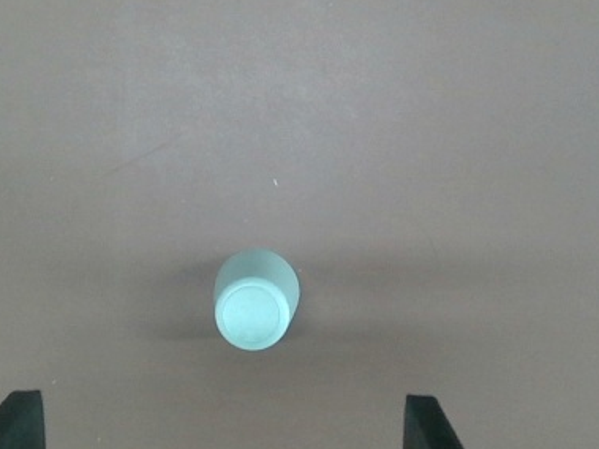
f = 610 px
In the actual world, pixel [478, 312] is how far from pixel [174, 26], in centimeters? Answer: Just about 36.8 cm.
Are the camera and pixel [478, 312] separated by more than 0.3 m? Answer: Yes
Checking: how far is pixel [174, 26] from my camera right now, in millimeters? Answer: Looks like 518 mm.
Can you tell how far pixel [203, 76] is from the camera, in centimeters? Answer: 52.4 cm from the camera.
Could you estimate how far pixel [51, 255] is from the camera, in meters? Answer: Around 0.538 m.
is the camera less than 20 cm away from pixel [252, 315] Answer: No
